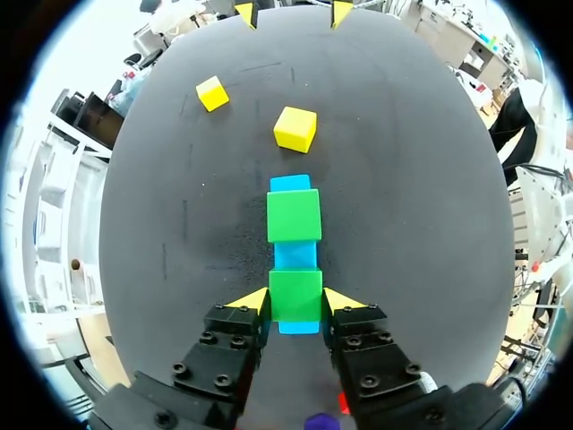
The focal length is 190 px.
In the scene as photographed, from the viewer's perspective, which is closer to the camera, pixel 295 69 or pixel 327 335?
pixel 327 335

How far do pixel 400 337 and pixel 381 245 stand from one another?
10.0cm

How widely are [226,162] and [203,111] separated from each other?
9.9cm

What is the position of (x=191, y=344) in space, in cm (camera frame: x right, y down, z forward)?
(-11.6, 13.9, 15.1)

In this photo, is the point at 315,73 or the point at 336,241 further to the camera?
the point at 315,73

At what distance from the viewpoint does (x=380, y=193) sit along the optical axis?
0.543ft

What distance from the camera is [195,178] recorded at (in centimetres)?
18.1

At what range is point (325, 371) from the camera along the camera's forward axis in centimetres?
14.0

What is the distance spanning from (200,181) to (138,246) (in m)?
0.12

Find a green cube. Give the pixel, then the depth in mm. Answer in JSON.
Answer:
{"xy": [295, 292], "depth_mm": 109}

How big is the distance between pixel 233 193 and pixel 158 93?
11.43 inches

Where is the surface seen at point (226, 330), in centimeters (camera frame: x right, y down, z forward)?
(-3.1, 5.0, 7.1)

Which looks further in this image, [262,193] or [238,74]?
[238,74]

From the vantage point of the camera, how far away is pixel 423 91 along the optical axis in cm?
18.4

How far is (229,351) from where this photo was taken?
0.06m

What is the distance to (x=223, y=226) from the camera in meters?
0.17

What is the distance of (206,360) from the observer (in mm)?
50

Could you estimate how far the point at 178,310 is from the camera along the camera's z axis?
0.521 ft
